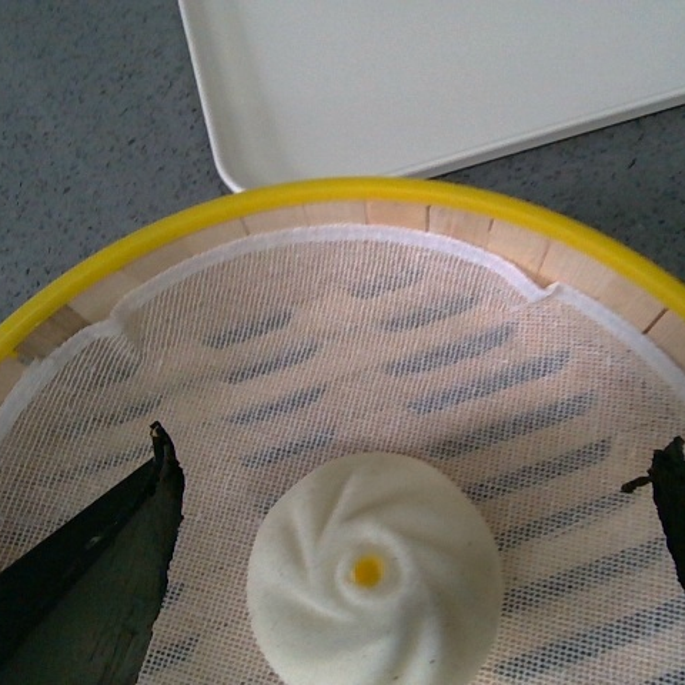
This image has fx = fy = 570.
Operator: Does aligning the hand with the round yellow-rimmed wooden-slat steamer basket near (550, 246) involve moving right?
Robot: Yes.
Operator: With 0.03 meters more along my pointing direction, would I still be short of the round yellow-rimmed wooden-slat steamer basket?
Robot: Yes.
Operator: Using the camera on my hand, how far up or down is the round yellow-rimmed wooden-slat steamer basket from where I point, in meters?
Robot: Up by 0.021 meters.
